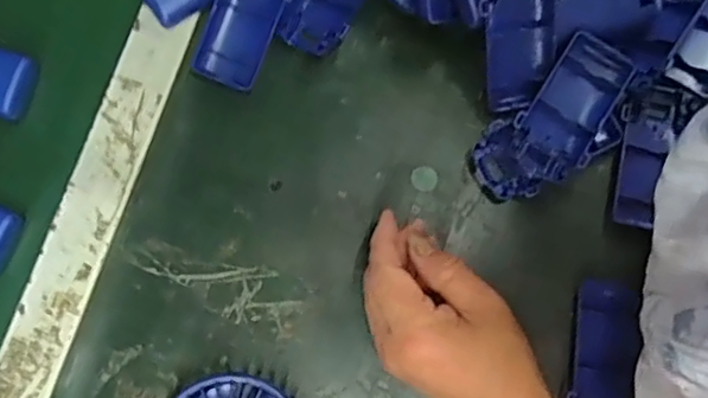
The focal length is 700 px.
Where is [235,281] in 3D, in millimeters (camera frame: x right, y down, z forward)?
(-76, 52, 453)

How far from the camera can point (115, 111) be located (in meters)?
0.460

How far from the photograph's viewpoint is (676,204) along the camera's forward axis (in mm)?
353

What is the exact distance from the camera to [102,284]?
1.476ft

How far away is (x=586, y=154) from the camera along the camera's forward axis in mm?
450

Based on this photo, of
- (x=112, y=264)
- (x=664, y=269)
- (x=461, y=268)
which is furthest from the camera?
(x=112, y=264)

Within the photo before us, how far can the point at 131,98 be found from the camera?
46.2cm

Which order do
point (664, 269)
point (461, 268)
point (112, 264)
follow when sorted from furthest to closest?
point (112, 264)
point (461, 268)
point (664, 269)

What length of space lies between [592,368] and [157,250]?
28.2cm

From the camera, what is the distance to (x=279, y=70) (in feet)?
1.542

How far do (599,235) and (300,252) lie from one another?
192 mm

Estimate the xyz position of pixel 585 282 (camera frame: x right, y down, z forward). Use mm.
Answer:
(145, 52, 451)

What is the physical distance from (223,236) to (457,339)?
165 mm

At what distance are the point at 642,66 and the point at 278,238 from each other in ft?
0.855

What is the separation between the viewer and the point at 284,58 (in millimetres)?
470

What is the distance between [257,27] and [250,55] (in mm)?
19

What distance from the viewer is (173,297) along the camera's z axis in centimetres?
45.1

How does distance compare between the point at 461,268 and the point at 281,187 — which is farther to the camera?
the point at 281,187

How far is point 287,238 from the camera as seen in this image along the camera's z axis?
460 mm

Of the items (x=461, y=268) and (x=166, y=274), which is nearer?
(x=461, y=268)

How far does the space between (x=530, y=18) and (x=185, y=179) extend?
0.250m

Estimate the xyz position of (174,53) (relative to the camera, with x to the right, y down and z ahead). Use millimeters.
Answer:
(-121, -98, 466)
